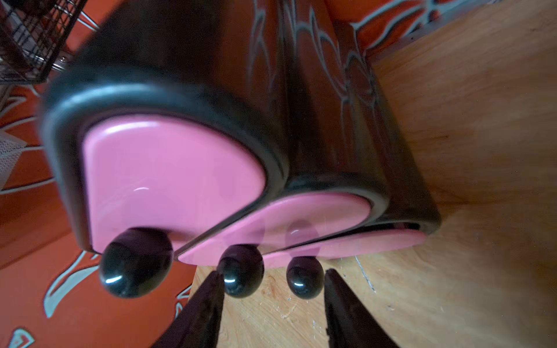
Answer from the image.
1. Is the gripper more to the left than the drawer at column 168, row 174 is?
No
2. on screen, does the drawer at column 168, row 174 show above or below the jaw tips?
Above
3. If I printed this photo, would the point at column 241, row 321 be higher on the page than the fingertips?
No
